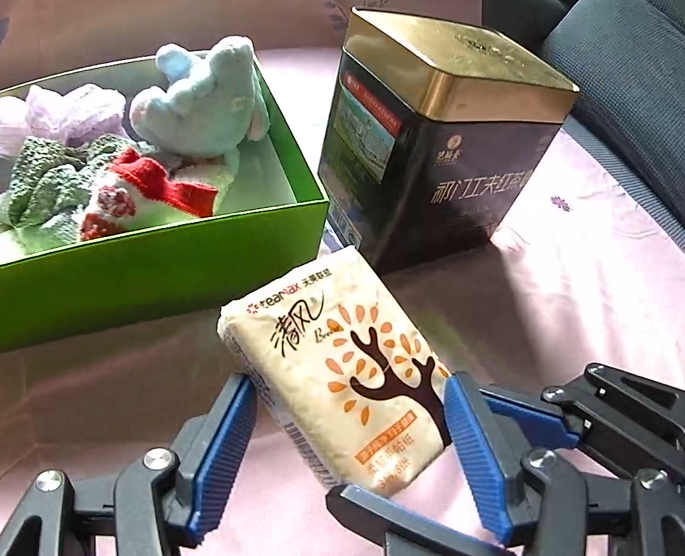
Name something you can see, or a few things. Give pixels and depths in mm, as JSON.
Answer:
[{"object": "pink sheet", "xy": [581, 273], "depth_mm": 308}, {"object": "pale blue plush toy", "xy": [206, 108], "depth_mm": 227}, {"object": "lilac knit", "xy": [64, 115], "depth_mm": 186}]

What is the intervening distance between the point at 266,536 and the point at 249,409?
89 millimetres

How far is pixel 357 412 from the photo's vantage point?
10.5 centimetres

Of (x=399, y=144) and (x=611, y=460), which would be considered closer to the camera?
(x=611, y=460)

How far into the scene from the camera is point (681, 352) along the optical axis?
0.926 feet

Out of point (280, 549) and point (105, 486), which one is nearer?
point (105, 486)

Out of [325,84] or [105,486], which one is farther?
[325,84]

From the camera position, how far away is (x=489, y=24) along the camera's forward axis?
0.614 meters

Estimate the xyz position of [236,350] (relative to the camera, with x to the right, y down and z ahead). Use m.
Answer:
(-0.030, 0.021, 0.110)

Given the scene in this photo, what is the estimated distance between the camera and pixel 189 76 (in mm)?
247

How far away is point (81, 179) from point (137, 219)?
0.181 ft

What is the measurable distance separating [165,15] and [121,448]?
0.487 m

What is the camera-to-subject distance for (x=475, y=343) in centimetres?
23.7

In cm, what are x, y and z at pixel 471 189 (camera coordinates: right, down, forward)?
(7.6, -5.3, 22.4)

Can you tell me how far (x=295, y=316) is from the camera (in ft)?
0.370

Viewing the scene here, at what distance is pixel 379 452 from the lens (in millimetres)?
102

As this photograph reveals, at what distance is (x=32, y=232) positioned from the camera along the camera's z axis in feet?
0.539

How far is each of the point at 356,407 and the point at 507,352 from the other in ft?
0.549
